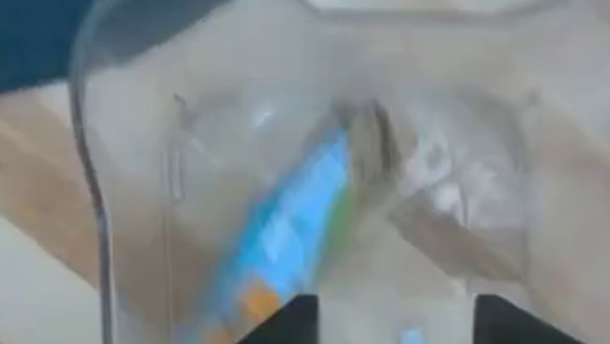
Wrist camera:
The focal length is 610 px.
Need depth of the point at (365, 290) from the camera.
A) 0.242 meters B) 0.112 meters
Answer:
A
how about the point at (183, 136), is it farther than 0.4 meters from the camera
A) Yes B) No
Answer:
B
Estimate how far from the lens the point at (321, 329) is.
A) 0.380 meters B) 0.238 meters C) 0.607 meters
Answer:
B
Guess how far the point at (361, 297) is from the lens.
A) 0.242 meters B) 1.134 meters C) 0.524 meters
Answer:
A
